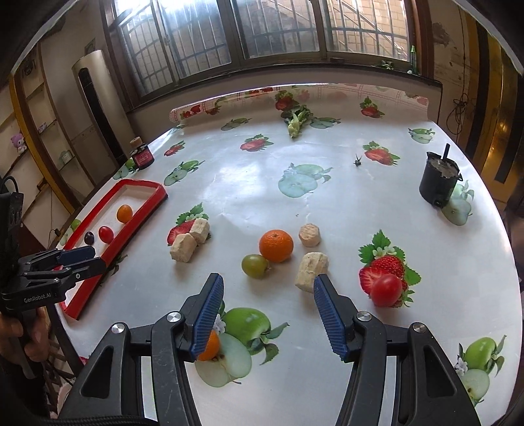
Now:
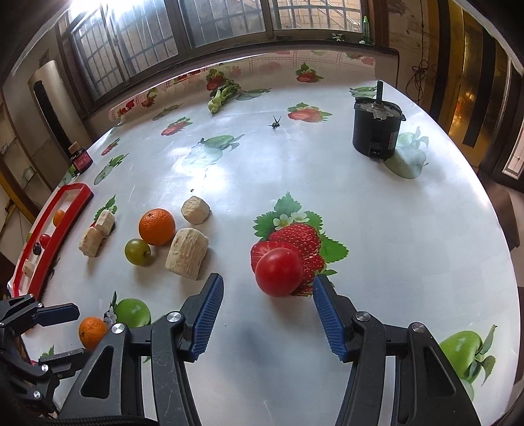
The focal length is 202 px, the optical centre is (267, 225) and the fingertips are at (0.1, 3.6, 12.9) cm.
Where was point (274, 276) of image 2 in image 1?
[388, 294]
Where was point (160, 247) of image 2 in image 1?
[276, 264]
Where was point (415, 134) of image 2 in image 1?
[464, 187]
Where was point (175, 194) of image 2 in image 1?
[279, 215]
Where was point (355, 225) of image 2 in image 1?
[426, 260]
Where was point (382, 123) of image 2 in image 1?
[445, 180]
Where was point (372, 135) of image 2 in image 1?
[436, 188]
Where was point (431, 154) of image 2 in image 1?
[475, 206]
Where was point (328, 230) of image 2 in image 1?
[409, 262]
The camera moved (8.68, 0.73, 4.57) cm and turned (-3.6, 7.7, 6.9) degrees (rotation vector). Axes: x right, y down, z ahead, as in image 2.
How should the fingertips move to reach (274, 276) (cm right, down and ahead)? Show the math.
In image 1: (388, 294)
Lens distortion: too large to triangulate
Depth ≈ 11.7 cm
Right of the camera = (x - centre x) · depth / focal length = (274 - 267) · 11.7 / 202 = 0.4 cm
Down from the camera = (y - centre y) · depth / focal length = (276 - 225) · 11.7 / 202 = 3.0 cm
Offset = (right, down, depth) - fingertips = (0.4, 3.0, 11.7) - (0.1, 3.6, 12.9) = (0.3, -0.6, -1.2) cm
If I closed now, would that point be between the fingertips? yes
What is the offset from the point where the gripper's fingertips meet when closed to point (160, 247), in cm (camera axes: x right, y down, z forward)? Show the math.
In image 1: (276, 264)
Lens distortion: too large to triangulate
Depth ≈ 17.6 cm
Right of the camera ≈ -10.3 cm
Down from the camera ≈ 2.1 cm
Offset = (right, down, depth) - fingertips = (-10.3, 2.1, 17.6) - (0.1, 3.6, 12.9) = (-10.4, -1.5, 4.7) cm
If I closed now, would that point be between the fingertips? no
